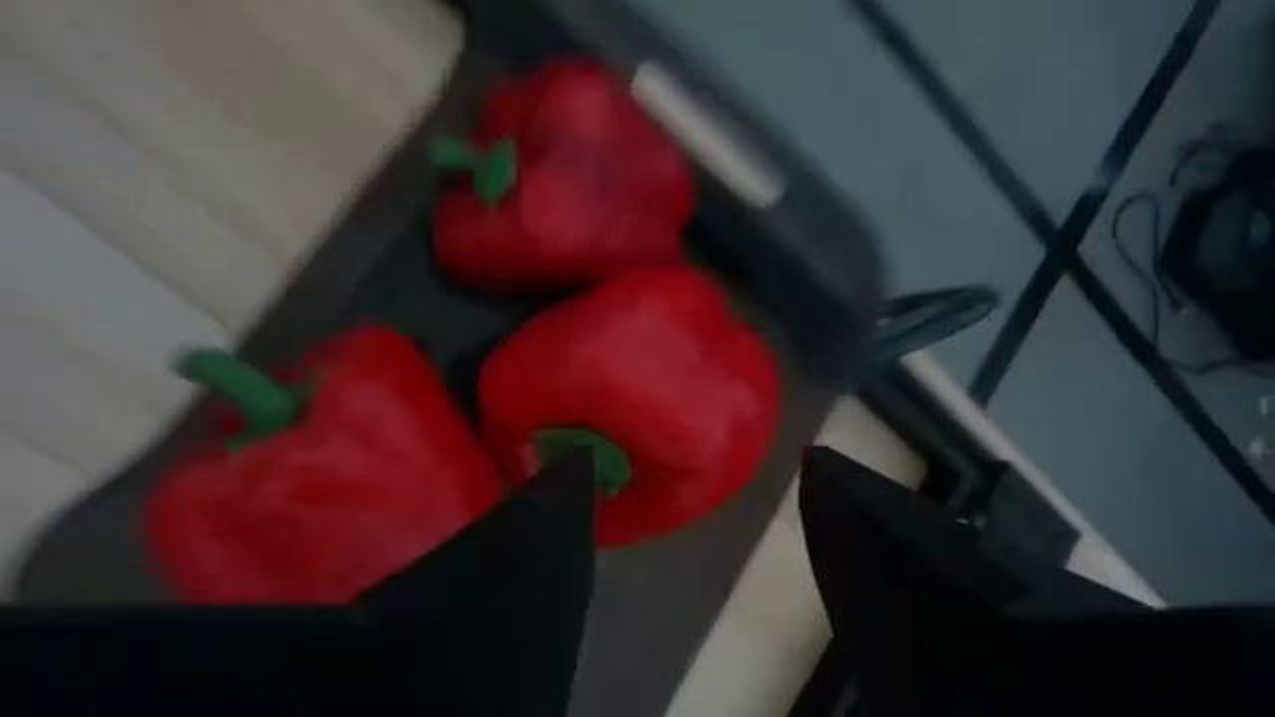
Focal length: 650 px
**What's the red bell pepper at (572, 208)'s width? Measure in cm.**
About 7.2 centimeters.

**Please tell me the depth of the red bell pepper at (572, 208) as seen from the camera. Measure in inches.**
About 6.9 inches.

